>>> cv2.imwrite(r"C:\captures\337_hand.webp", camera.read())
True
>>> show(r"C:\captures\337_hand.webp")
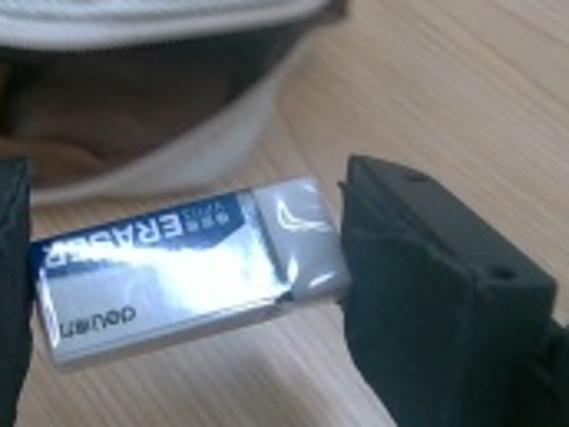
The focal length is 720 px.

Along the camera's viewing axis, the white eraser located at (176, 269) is 9cm out.
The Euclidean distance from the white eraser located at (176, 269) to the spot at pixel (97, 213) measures 8cm.
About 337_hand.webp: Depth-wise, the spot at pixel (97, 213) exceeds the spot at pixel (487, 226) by 7cm.
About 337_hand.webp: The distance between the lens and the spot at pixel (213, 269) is 9cm.
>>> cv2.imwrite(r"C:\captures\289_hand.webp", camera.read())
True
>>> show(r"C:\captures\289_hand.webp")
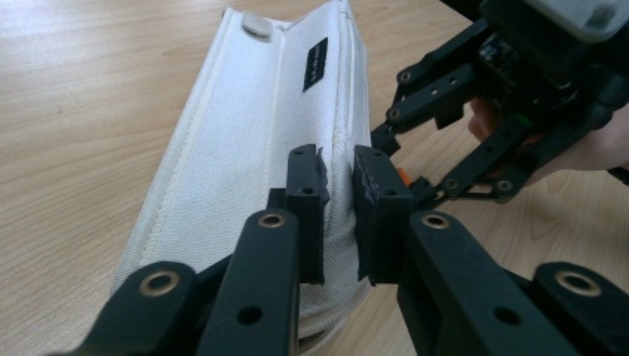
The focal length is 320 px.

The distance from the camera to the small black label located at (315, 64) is 18cm.
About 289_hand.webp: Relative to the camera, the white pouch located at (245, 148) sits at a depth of 19cm.
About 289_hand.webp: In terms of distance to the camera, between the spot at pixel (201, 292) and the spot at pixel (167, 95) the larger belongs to the spot at pixel (167, 95).
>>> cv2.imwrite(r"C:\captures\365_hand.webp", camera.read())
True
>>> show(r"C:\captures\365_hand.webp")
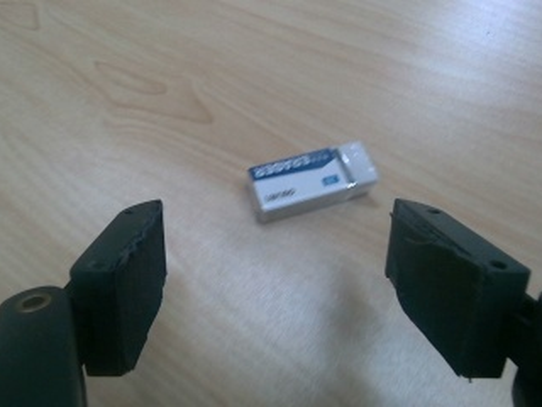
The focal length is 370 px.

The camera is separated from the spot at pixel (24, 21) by 17cm.
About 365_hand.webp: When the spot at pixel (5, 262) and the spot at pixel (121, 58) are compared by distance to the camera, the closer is the spot at pixel (5, 262).
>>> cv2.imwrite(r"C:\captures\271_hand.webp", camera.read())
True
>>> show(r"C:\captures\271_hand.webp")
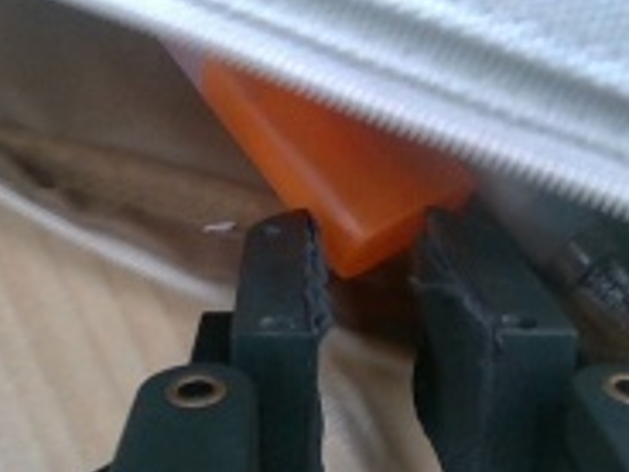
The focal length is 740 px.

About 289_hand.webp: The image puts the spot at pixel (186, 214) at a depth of 15cm.
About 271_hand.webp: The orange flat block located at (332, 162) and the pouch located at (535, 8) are 4cm apart.
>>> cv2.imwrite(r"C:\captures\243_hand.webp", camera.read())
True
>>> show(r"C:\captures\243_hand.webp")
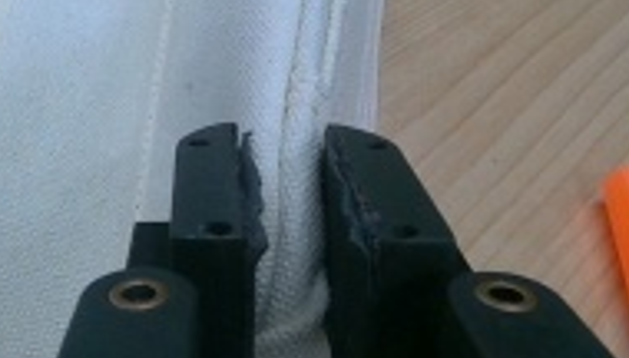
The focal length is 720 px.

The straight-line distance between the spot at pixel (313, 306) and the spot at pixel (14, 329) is 6cm.
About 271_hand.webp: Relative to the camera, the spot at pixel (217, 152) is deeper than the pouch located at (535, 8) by 5cm.
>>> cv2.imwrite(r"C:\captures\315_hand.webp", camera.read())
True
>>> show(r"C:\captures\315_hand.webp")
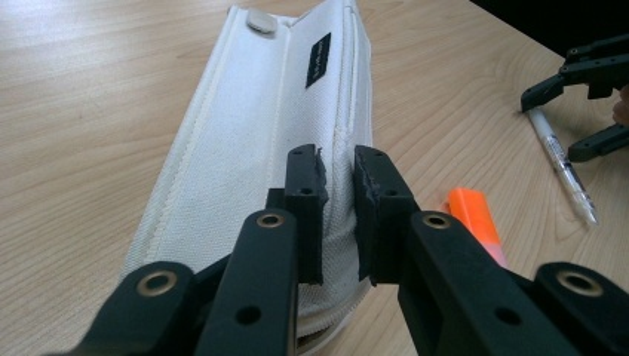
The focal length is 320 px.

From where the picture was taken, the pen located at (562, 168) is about 28cm away.
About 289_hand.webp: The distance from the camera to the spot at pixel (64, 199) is 15cm.
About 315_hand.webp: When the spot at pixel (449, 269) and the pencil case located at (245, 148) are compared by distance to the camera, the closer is the spot at pixel (449, 269).
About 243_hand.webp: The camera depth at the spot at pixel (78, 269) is 14cm.
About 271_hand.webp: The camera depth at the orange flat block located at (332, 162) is 10cm.
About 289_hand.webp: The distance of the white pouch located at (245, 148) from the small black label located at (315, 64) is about 6cm.
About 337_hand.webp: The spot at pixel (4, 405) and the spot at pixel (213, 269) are 3cm apart.
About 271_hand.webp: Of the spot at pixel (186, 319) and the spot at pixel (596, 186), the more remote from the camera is the spot at pixel (186, 319).
